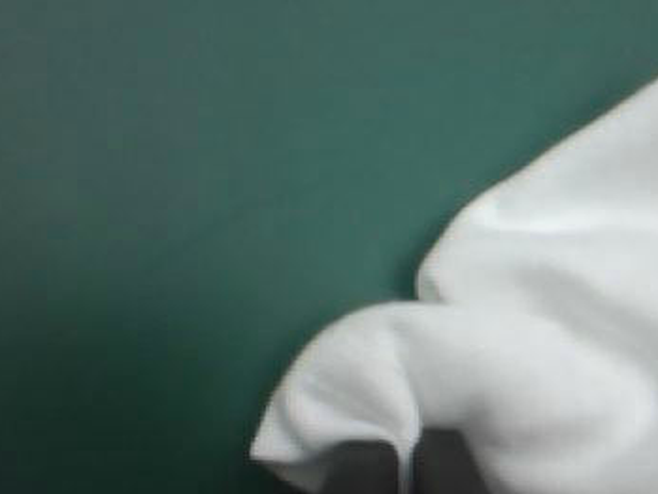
Camera-to-point at (61, 138) range?
Answer:
around 12.4cm
Kindly provide the distance between the point at (538, 72) and the point at (585, 232).
Answer:
around 2.6cm
how far away is the point at (187, 370) from the camera in this shot
Answer:
around 12.2cm
